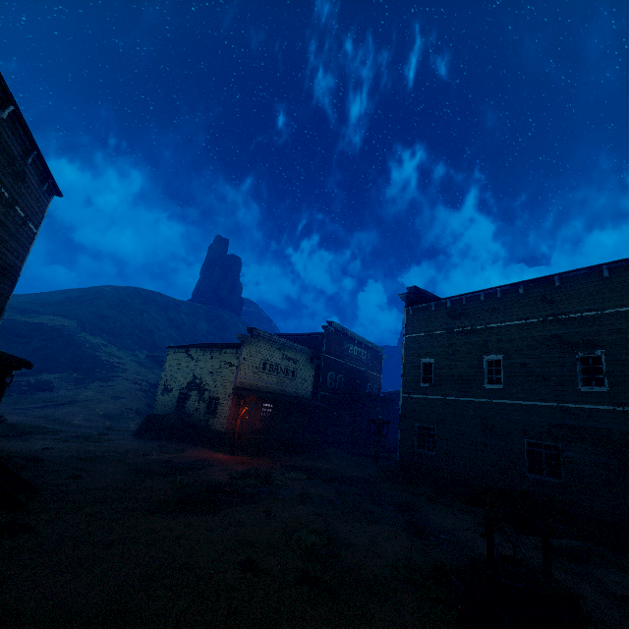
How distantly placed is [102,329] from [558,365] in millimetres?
63224

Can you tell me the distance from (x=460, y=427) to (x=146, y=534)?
1533 centimetres

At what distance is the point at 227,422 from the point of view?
74.3ft

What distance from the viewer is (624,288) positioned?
43.2 ft

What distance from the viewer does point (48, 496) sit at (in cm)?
926

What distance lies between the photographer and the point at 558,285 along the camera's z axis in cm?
1508

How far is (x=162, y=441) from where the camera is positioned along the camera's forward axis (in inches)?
839

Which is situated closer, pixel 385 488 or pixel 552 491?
pixel 552 491

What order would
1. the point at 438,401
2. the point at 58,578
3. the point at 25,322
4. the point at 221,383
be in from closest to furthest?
1. the point at 58,578
2. the point at 438,401
3. the point at 221,383
4. the point at 25,322

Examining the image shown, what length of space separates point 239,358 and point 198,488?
12.6 metres

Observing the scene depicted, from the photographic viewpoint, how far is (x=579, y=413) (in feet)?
43.6

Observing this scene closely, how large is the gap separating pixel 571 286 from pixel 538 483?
29.6 ft

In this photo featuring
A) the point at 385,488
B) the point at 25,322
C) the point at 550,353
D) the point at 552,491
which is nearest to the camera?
the point at 552,491

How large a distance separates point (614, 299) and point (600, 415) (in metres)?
4.90

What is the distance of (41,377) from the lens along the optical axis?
3641 cm

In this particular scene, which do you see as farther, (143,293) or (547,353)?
(143,293)

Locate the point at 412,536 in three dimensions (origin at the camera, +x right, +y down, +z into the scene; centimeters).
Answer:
(316, 716, 1016)

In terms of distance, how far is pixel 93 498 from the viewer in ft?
31.4

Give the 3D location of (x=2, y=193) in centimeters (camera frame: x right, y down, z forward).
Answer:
(-1038, -404, 1046)

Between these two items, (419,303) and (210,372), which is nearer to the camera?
(419,303)

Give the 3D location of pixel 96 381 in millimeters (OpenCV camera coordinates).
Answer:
(-26195, 8101, 37844)

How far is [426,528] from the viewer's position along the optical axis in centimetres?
1109

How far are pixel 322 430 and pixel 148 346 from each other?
4359 cm
